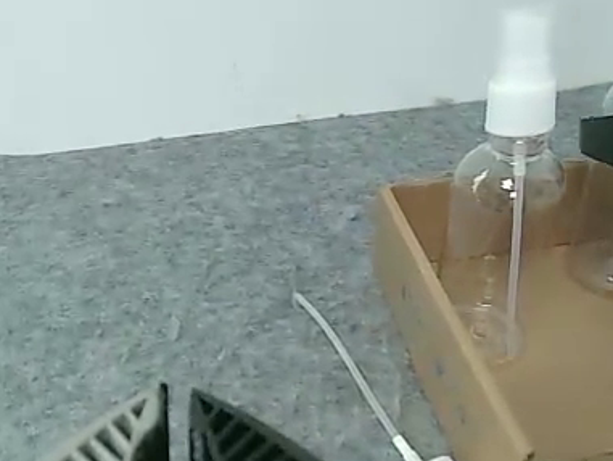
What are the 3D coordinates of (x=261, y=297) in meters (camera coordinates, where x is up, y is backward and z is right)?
(-0.041, -0.448, -0.028)

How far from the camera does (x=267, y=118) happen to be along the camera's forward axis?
653mm

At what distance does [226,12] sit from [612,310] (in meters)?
0.37

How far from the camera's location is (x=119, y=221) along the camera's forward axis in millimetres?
509

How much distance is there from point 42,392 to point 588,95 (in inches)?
20.07

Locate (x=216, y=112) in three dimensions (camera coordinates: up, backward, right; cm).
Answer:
(10.4, -64.2, -7.9)

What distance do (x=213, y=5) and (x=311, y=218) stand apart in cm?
20.5

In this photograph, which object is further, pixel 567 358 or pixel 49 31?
pixel 49 31

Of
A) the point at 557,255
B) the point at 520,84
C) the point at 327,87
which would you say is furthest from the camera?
the point at 327,87

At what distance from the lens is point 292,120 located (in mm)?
653

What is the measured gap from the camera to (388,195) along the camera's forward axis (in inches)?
16.12

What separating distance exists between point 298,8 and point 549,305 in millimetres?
321

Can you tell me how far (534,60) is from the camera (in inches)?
12.47

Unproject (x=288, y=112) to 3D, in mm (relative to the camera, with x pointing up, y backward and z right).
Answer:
(104, -652, -16)

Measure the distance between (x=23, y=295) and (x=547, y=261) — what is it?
329mm

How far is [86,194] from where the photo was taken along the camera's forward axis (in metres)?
0.53

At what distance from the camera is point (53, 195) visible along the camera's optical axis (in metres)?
0.53

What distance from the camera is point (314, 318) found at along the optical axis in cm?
43.4

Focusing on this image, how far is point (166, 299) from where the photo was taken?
1.465ft

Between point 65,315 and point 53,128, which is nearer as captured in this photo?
point 65,315

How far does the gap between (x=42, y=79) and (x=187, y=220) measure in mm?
201

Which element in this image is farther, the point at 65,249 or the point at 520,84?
the point at 65,249

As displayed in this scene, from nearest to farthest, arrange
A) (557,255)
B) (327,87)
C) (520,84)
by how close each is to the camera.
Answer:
(520,84) → (557,255) → (327,87)
